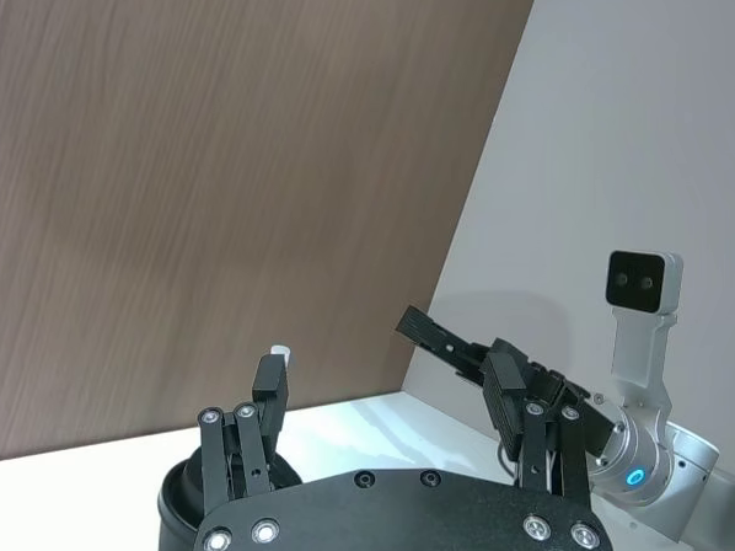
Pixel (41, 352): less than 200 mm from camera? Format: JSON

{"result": false}

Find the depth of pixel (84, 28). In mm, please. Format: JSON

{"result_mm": 335}

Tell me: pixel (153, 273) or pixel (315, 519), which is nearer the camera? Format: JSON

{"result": "pixel (315, 519)"}

